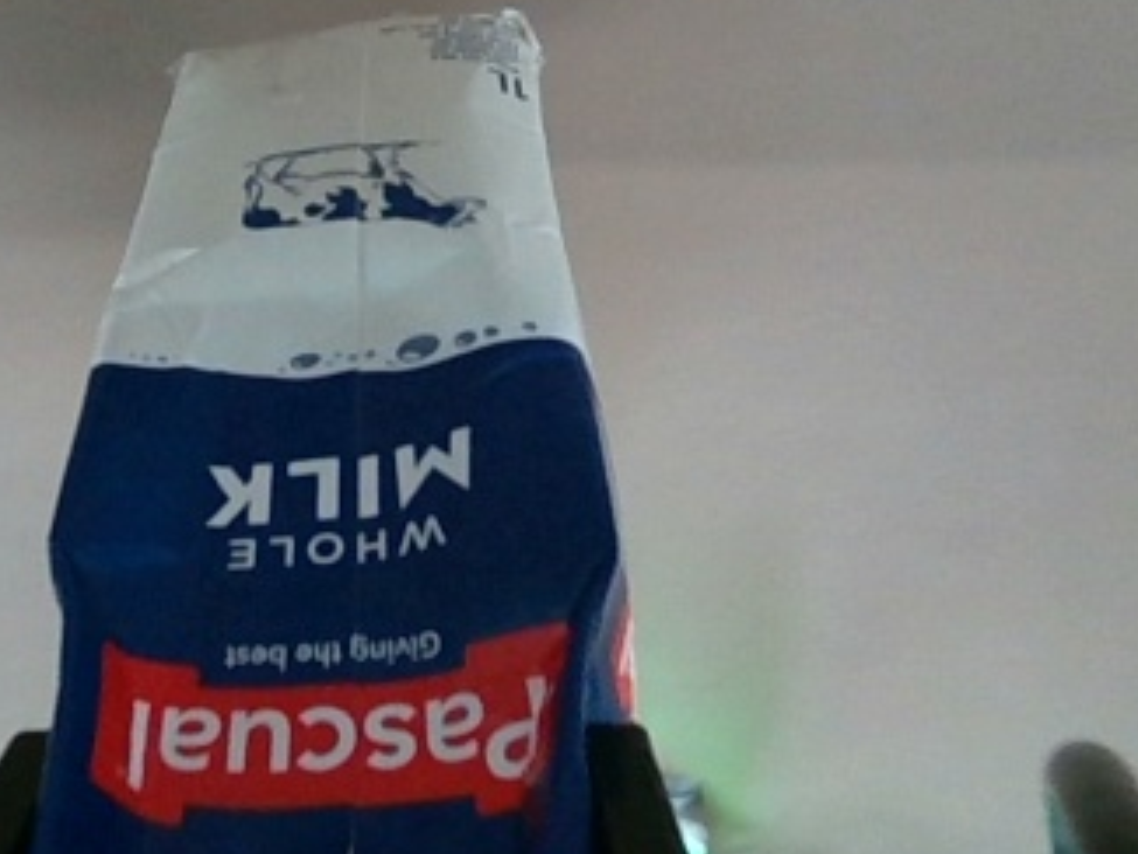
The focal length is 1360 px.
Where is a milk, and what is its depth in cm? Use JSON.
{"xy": [337, 561], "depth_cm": 15.0}
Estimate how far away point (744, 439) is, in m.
0.443
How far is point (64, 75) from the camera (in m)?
0.359
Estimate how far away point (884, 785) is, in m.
0.601
